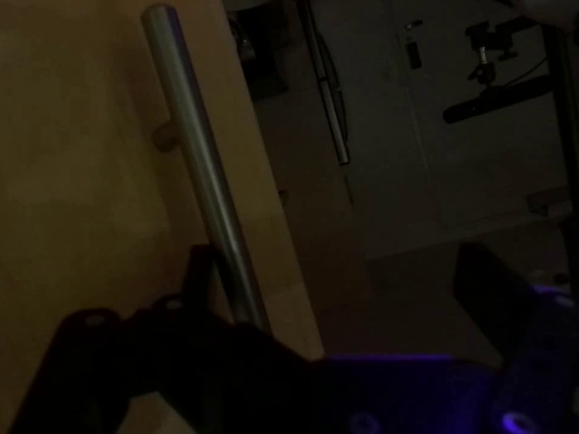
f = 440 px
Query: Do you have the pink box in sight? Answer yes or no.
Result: No
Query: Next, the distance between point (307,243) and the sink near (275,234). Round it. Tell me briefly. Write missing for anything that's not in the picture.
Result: missing
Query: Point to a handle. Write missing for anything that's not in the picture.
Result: (205,162)
